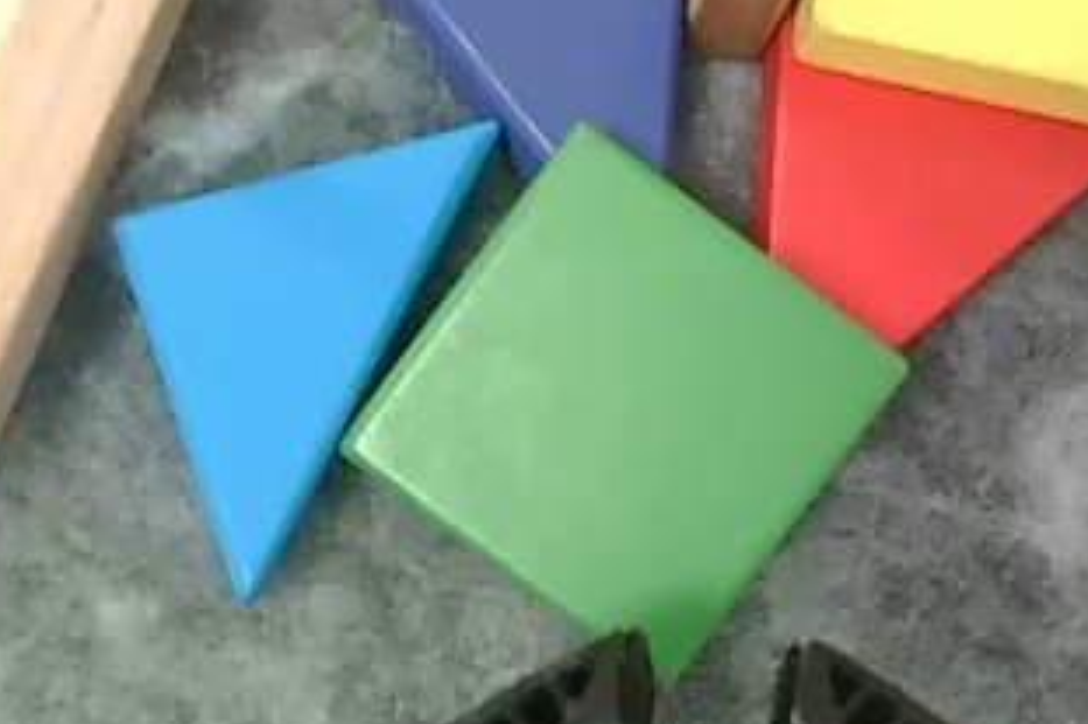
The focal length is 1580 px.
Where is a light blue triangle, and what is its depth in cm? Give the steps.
Pixel: (271, 285)
Edges: (117, 232), (379, 366)
Span in pixels = √((379 − 117)² + (366 − 232)²) = 294 px
Actual span ≈ 2.4 cm
Depth = focal length × actual span ÷ span in pixels = 1580 × 2.4 ÷ 294 = 12.9 cm
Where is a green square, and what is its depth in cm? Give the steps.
Pixel: (631, 403)
Edges: (460, 284), (789, 528)
Span in pixels = √((789 − 460)² + (528 − 284)²) = 410 px
Actual span ≈ 3.4 cm
Depth = focal length × actual span ÷ span in pixels = 1580 × 3.4 ÷ 410 = 13.1 cm
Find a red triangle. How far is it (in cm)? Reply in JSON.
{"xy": [900, 194], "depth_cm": 15.0}
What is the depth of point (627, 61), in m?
0.145
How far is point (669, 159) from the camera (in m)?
0.146
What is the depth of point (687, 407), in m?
0.134
